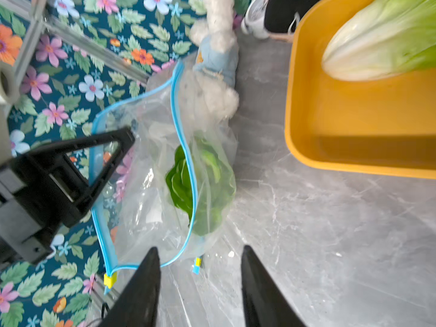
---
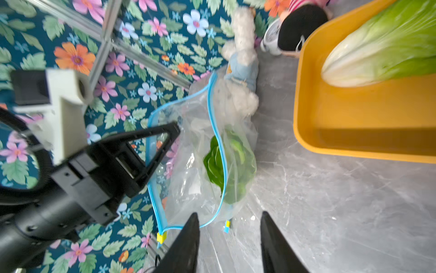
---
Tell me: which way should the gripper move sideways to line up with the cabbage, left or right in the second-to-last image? right
